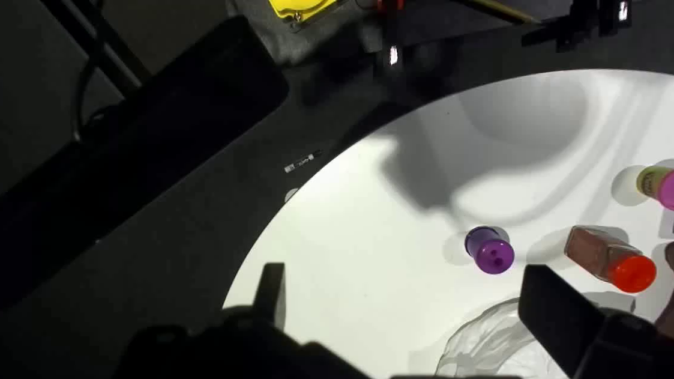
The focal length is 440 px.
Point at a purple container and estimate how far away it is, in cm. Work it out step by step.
Pixel: (491, 251)
Edges: (475, 263), (501, 237)
Size in pixels = √((501 - 475)² + (263 - 237)²) = 37 px
Physical size ≈ 4.1 cm
Depth = focal length · physical size / size in pixels = 440 · 4.1 / 37 = 48.8 cm
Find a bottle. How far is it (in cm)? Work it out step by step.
Pixel: (609, 259)
Edges: (599, 279), (620, 240)
Size in pixels = √((620 - 599)² + (279 - 240)²) = 44 px
Physical size ≈ 5.1 cm
Depth = focal length · physical size / size in pixels = 440 · 5.1 / 44 = 51.0 cm
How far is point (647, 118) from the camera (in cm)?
52.3
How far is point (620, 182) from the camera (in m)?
0.545
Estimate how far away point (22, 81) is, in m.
1.404
